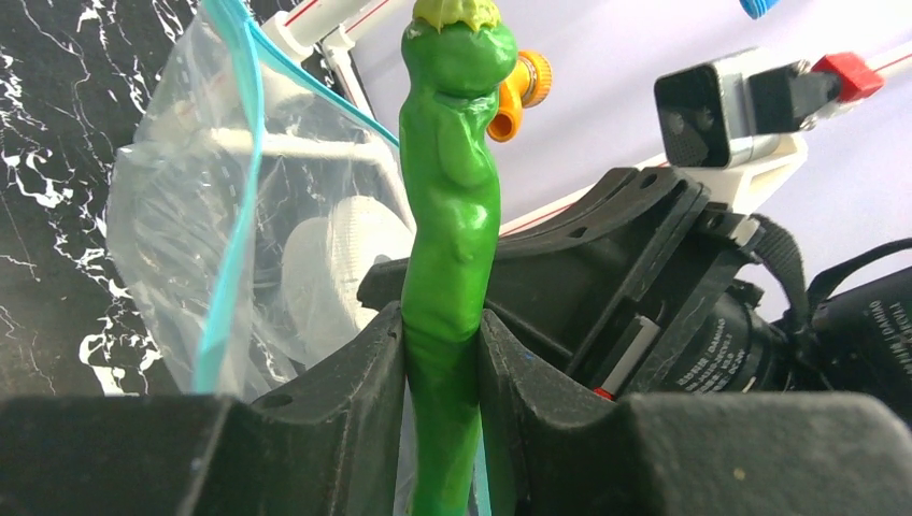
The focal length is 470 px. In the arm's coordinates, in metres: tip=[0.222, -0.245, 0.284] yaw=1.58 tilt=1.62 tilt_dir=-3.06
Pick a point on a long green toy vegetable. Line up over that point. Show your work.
Long green toy vegetable: pixel (452, 204)
Spot straight below the gripper: (21, 481)
Error right in the picture ≈ -0.041 m, after correcting for the viewing angle (in raw pixels, the point is right of the landing spot)
Error up in the picture ≈ -0.007 m, after correcting for the viewing angle (in raw pixels, the point is above the landing spot)
Picture right, in the arm's axes = (cos(yaw), sin(yaw)) = (cos(1.58), sin(1.58)) = (-0.009, 1.000)
Picture up, in the arm's axes = (-sin(yaw), cos(yaw)) = (-1.000, -0.009)
Move = error right × picture right + error up × picture up = -0.041 × (-0.009, 1.000) + (-0.007) × (-1.000, -0.009) = (0.007, -0.041) m
Target = tip + move = (0.222, -0.245) + (0.007, -0.041) = (0.229, -0.286) m
Length of the move = √(0.007² + (-0.041)²) = 0.042 m
Lined up to begin with (within 0.02 m)? 0.042 ≥ 0.02, so no
